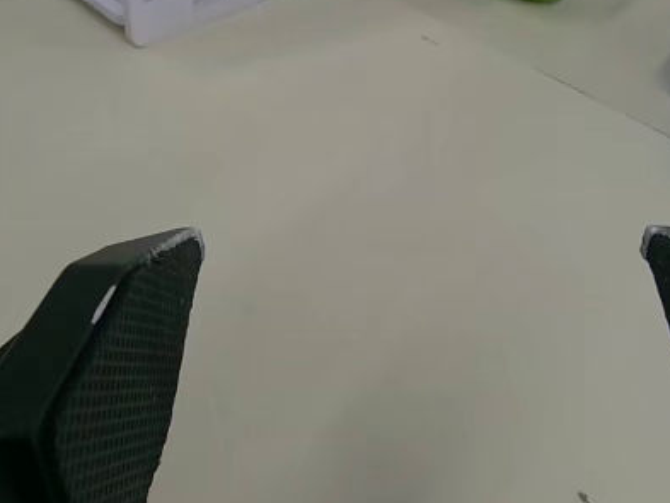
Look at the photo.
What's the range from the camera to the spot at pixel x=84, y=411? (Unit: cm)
6.6 cm.
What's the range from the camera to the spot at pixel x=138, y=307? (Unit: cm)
7.9 cm.
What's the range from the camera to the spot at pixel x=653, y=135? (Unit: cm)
29.6 cm.
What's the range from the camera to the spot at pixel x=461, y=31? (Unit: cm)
33.5 cm.
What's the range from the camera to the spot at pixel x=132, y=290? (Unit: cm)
7.7 cm.
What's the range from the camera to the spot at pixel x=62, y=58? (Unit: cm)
27.5 cm.
